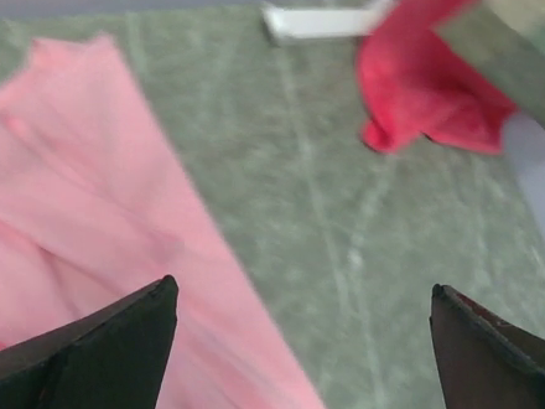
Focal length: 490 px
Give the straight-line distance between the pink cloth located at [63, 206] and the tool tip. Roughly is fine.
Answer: Around 24 cm
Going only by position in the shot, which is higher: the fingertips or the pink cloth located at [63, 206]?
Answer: The pink cloth located at [63, 206]
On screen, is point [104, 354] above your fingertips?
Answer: No
